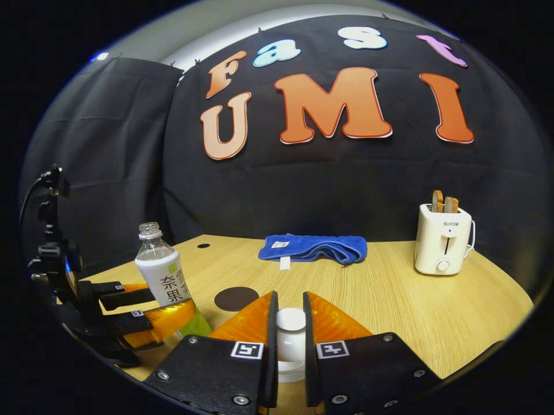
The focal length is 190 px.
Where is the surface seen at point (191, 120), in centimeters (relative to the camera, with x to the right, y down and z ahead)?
(-45.2, -51.6, 78.7)

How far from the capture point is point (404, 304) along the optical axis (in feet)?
0.68

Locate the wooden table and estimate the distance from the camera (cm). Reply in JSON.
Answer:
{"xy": [413, 311], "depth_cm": 18.1}

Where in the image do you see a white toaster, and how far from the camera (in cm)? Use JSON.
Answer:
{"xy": [441, 239], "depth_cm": 23.5}

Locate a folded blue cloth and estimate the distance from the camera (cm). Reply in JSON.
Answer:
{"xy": [312, 248], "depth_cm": 46.5}

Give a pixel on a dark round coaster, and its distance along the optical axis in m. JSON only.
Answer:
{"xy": [235, 298], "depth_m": 0.312}

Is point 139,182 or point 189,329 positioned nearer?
point 189,329

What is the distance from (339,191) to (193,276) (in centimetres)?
48.9

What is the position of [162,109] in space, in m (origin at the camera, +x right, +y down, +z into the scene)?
(-0.764, -0.734, 0.860)

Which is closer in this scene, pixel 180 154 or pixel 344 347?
pixel 344 347

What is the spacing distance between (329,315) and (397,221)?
47.7 cm

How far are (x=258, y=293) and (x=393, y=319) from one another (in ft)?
0.85

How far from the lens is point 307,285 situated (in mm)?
341

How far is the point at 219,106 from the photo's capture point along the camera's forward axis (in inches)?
27.11

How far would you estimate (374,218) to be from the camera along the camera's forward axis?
1.590ft

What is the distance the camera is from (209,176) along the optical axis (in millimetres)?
742

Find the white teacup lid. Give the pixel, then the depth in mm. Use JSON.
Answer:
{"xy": [290, 323], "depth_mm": 100}

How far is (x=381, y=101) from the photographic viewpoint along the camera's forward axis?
15.08 inches

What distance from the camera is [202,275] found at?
0.42m

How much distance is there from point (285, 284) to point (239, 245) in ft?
1.07

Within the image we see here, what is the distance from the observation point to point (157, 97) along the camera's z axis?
0.81 metres

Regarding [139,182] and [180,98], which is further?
[180,98]
